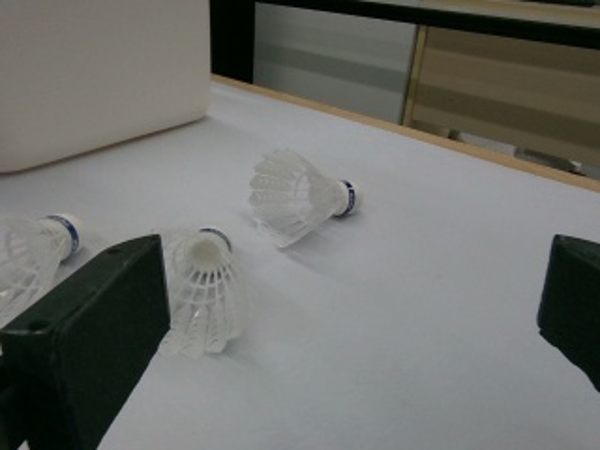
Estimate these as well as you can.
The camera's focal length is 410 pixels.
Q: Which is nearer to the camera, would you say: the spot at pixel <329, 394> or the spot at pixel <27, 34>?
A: spot at pixel <329, 394>
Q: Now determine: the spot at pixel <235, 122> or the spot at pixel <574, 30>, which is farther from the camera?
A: spot at pixel <574, 30>
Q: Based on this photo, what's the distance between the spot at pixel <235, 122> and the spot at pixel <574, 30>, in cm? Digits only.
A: 85.3
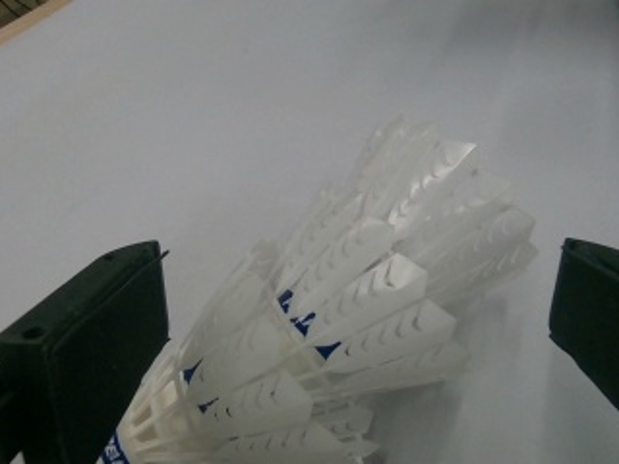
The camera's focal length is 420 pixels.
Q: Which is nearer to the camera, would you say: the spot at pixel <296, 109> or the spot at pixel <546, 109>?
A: spot at pixel <546, 109>
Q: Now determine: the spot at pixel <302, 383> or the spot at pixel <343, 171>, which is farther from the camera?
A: spot at pixel <343, 171>
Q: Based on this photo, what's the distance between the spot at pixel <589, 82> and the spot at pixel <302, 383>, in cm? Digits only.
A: 21.7
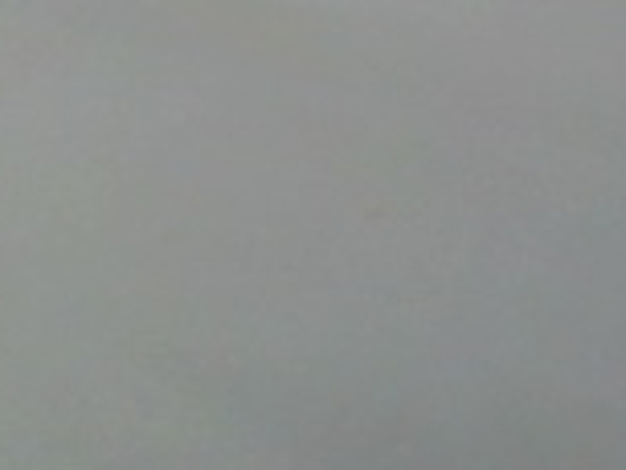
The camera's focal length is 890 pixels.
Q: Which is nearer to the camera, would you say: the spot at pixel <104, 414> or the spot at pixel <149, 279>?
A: spot at pixel <104, 414>
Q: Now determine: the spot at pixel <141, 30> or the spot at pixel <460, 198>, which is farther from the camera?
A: spot at pixel <141, 30>
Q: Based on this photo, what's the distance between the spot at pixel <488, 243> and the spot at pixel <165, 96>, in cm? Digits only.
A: 11.8
